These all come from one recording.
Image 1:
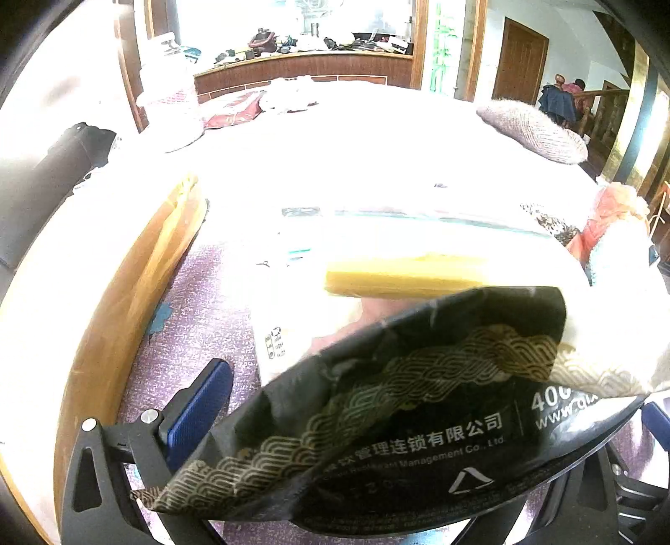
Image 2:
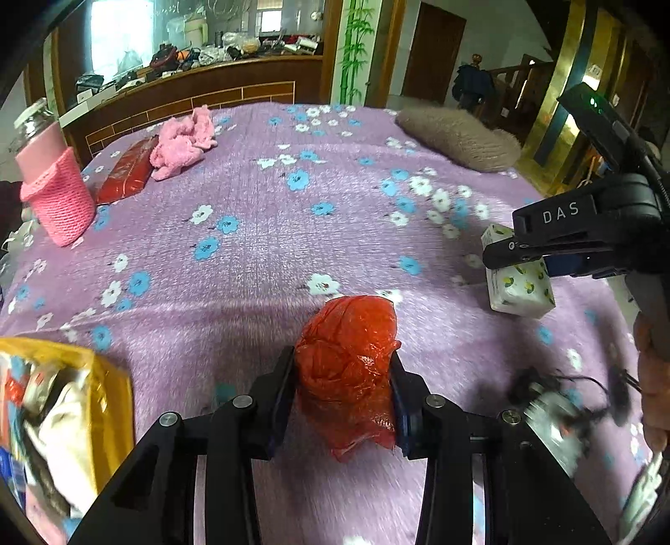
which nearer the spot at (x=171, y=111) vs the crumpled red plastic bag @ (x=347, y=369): crumpled red plastic bag @ (x=347, y=369)
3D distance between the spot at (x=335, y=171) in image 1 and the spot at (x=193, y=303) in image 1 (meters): 0.140
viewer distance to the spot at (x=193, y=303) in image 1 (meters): 0.119
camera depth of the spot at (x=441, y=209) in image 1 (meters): 0.162
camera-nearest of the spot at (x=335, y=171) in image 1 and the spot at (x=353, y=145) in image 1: spot at (x=335, y=171) in image 1
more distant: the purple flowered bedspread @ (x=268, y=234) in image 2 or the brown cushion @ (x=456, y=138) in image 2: brown cushion
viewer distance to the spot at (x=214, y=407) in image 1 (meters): 0.080
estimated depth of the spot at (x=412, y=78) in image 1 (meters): 0.760
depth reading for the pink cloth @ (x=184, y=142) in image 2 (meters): 0.250
